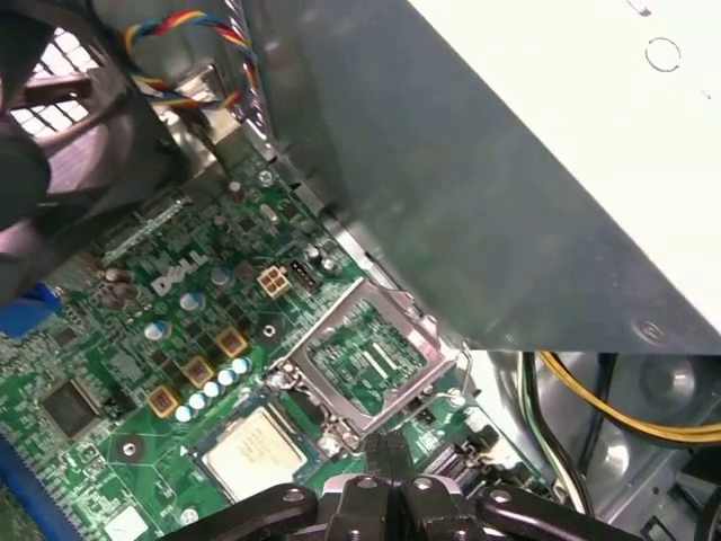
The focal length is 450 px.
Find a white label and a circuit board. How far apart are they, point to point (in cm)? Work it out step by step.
White label: at (186, 267), depth ≈ 19.9 cm
Circuit board: at (208, 282), depth ≈ 19.9 cm
Difference across the image ≈ 1.2 cm
Depth difference = 19.9 - 19.9 = 0.0 cm
Distance = sqrt(difference across the image^2 + depth difference^2) = sqrt(1.2^2 + 0.0^2) = 1.2 cm
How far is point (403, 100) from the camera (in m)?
0.092
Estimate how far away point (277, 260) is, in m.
0.202
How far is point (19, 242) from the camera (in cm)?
13.8
